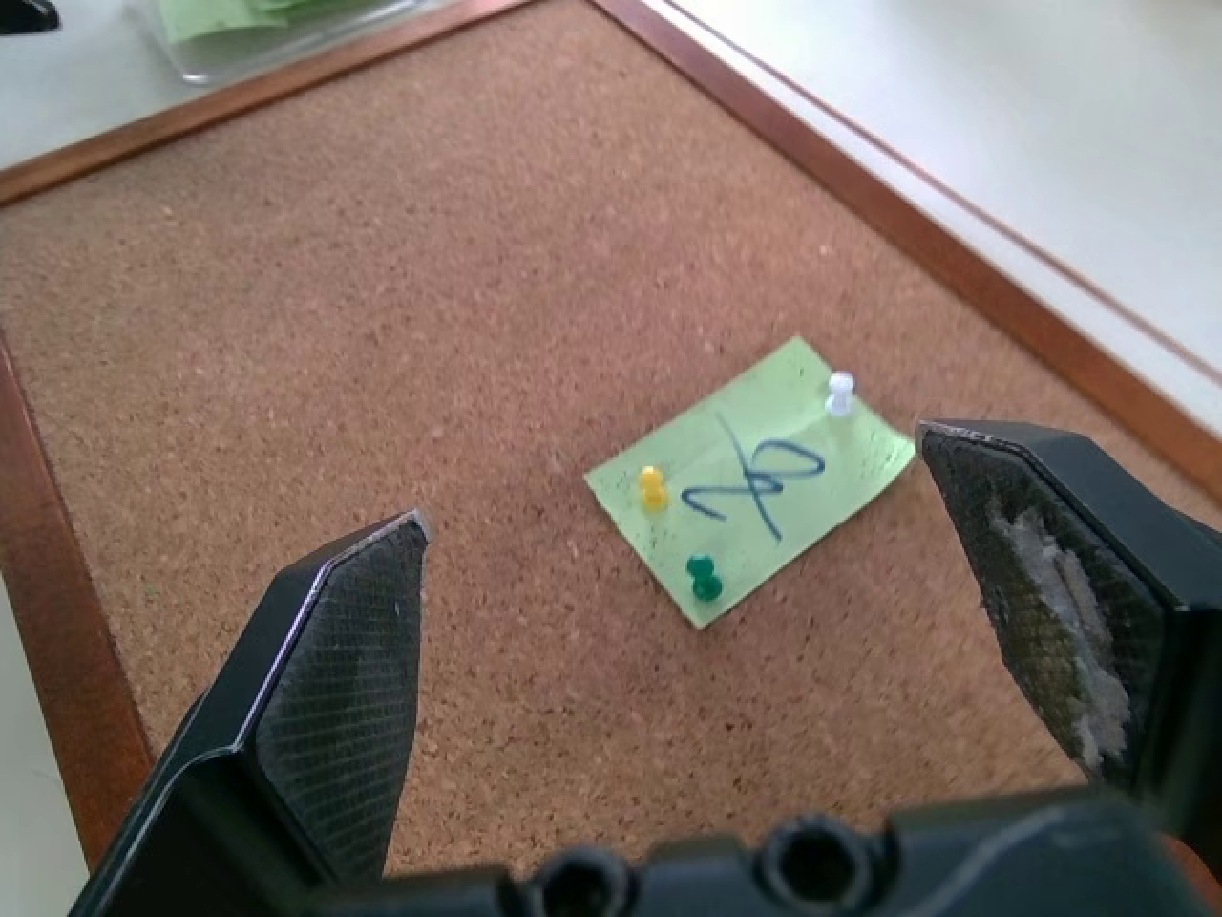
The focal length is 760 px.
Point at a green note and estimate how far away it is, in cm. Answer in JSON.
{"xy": [766, 438], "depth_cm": 21.5}
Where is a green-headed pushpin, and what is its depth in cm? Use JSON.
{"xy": [707, 583], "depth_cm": 19.1}
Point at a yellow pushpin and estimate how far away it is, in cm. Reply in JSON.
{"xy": [652, 478], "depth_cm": 20.5}
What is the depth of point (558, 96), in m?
0.299
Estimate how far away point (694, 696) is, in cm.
18.0
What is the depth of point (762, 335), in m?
0.236
